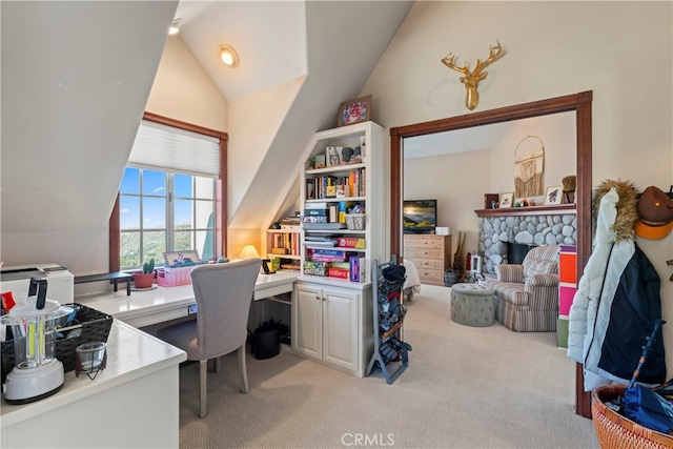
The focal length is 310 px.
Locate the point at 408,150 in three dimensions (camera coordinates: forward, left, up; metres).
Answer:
(6.78, -1.56, 1.60)

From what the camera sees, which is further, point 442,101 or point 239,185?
point 239,185

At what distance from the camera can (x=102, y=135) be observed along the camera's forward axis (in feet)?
5.65

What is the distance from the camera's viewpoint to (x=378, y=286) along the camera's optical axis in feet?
8.46

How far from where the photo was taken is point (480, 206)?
6.41 metres

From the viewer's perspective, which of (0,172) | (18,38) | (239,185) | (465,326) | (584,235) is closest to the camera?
(18,38)

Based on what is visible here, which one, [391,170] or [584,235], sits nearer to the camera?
[584,235]

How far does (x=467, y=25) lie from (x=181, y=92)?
2.42 metres

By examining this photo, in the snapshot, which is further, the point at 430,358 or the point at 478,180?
the point at 478,180

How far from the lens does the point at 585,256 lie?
2039 mm

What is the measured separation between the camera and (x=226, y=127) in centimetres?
309

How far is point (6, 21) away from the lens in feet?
3.91

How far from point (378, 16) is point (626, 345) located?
280cm

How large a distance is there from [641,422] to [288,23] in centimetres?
304

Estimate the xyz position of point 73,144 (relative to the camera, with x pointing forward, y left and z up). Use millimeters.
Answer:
(1669, 1408, 427)

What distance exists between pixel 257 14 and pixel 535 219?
16.7 ft

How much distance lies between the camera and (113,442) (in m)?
1.00

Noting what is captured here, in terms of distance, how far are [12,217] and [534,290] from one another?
466 centimetres

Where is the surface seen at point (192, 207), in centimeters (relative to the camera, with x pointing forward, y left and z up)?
(300, 138, 16)

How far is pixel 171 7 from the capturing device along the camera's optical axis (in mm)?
1513

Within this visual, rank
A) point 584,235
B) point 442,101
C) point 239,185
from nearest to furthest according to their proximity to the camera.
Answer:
point 584,235
point 442,101
point 239,185

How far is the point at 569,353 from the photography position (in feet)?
6.70

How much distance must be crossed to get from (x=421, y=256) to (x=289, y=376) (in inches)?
180
